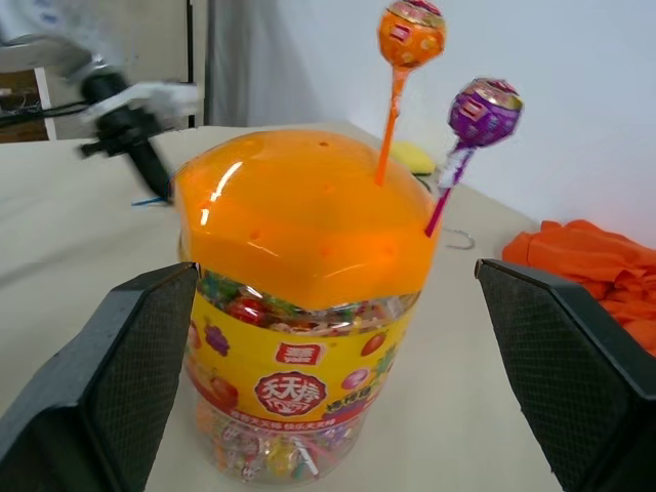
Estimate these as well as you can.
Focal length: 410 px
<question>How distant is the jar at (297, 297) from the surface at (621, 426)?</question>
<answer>Roughly 12.3 centimetres.</answer>
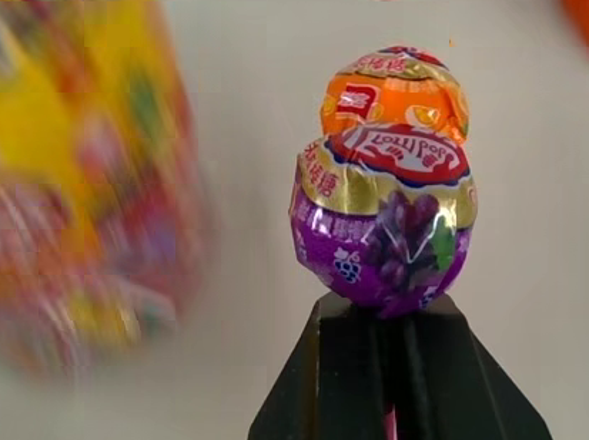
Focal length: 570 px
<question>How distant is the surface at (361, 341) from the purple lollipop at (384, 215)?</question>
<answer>Roughly 1.7 centimetres.</answer>
